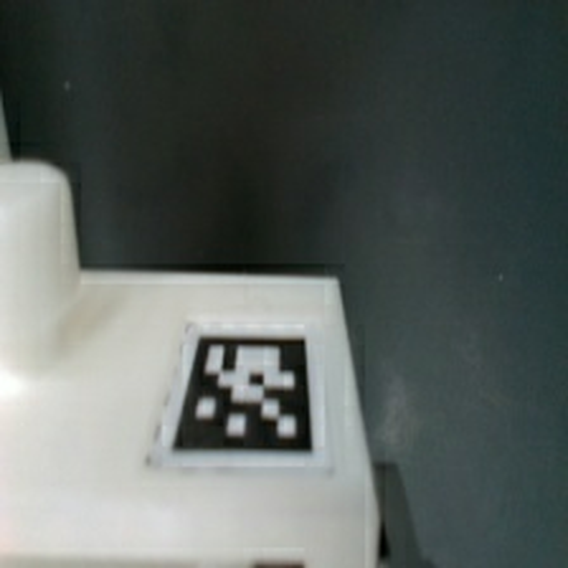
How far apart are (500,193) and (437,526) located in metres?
0.077

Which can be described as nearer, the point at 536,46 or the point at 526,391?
the point at 536,46

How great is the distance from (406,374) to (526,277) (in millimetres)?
42

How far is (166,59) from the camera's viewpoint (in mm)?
126

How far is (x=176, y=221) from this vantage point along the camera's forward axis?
13.8 cm

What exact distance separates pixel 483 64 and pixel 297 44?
5.5cm

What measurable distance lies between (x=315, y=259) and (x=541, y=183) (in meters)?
0.072

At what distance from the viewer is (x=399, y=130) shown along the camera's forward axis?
12.5 cm

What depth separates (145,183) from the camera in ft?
0.447

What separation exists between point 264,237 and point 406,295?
5.0cm

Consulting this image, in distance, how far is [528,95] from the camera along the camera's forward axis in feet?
0.394

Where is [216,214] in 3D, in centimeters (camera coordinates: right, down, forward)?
(-2.4, -1.3, 13.7)

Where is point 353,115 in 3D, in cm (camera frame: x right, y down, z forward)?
(2.1, -2.9, 12.5)

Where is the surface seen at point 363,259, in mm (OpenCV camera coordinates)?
(26, -4, 136)

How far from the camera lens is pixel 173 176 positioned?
0.135m

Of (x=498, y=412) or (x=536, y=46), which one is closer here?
(x=536, y=46)

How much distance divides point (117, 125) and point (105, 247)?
0.026 metres

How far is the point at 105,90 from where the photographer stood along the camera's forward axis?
130 millimetres

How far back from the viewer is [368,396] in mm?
147

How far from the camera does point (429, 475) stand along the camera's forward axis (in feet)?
0.502

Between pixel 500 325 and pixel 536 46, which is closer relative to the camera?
pixel 536 46
